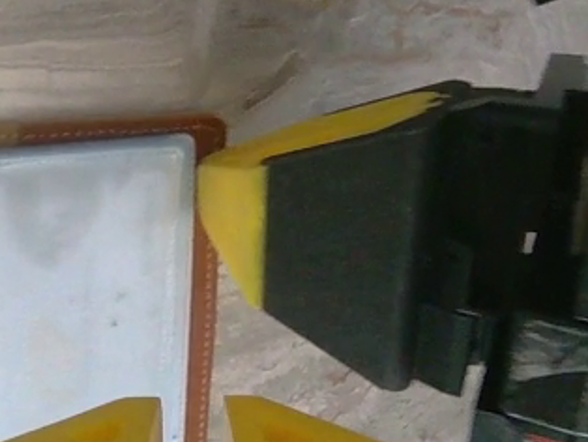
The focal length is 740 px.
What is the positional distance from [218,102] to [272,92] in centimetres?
2.0

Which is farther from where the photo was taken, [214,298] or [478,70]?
[478,70]

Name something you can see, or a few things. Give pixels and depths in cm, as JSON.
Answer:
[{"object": "pale card", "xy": [70, 274], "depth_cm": 17.0}]

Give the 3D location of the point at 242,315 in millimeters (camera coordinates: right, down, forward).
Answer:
(-16, 29, 230)

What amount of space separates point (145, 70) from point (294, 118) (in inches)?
2.17

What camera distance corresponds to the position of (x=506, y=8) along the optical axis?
274mm

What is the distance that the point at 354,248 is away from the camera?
0.513ft

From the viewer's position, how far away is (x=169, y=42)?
0.18m

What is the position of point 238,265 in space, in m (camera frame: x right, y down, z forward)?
(-0.013, 0.010, 0.173)

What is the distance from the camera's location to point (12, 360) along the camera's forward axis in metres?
0.17

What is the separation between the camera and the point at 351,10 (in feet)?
0.73

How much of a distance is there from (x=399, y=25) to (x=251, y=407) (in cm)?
17.8

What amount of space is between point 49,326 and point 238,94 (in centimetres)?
8.1

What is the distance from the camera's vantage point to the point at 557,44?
0.994 ft

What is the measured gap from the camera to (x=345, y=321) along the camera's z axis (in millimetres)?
164

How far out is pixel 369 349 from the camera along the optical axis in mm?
164

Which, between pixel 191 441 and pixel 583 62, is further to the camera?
pixel 191 441

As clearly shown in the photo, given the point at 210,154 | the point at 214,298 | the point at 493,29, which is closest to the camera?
the point at 210,154
